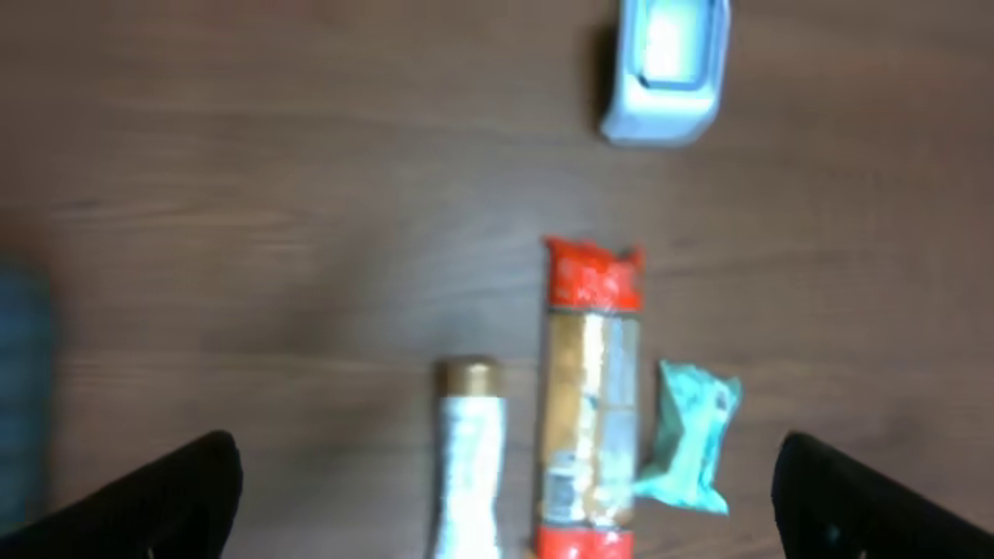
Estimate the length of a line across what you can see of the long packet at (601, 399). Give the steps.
Real span ~ 8.6 cm
Opposite edges: (539, 397), (638, 401)
Apparent span = sqrt((638 - 539)**2 + (401 - 397)**2) = 99 px
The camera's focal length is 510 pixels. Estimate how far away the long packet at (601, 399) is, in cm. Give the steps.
Distance = focal length * real span / apparent span = 510 * 8.6 / 99 = 44.3 cm
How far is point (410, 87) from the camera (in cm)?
45.8
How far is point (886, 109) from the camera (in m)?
0.555
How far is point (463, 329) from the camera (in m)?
0.448
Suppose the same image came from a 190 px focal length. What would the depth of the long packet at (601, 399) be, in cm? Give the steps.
Distance = focal length * real span / apparent span = 190 * 8.6 / 99 = 16.5 cm
